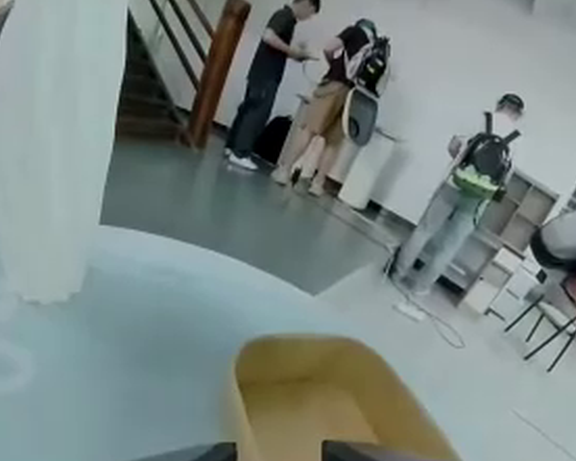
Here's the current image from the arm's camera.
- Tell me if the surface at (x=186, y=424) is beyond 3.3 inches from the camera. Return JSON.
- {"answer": true}
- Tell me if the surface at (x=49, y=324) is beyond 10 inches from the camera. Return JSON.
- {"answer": false}
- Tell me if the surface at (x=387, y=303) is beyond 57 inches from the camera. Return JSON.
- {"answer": true}
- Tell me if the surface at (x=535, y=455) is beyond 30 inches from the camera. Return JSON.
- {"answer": true}
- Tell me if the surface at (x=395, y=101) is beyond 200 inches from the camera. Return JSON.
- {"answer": false}
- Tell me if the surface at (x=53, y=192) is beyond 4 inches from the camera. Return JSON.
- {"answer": true}
